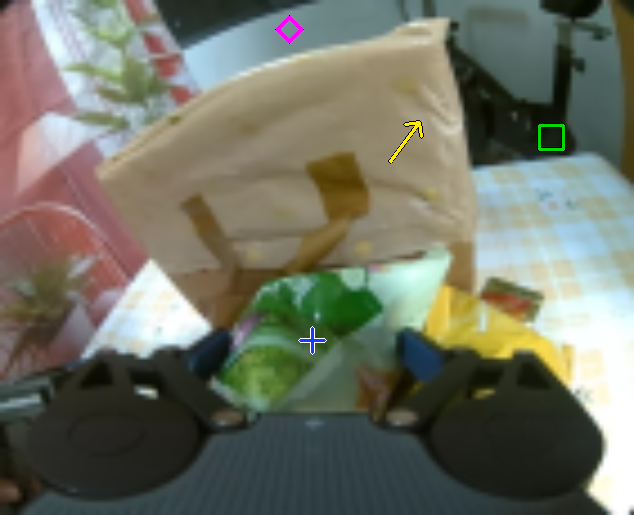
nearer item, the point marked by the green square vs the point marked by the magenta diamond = The point marked by the green square.
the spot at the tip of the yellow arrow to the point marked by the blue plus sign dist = 107 mm.
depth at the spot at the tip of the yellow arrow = 121 mm.
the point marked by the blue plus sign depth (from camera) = 103 mm.
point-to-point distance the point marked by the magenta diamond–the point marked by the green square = 1121 mm.
